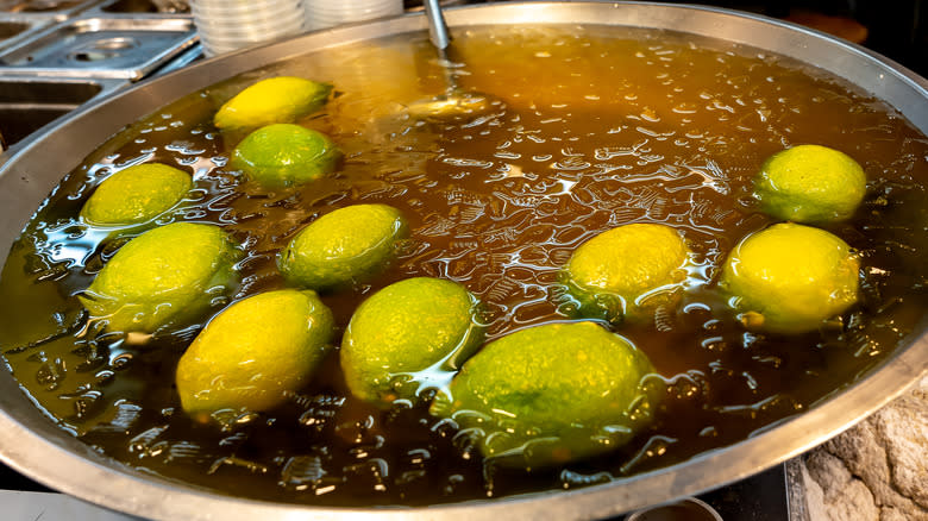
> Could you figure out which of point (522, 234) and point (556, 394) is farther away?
Point (522, 234).
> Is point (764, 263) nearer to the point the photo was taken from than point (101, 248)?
Yep.
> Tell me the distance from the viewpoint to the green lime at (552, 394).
32.2 cm.
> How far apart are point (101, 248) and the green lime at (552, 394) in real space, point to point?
24.4 cm.
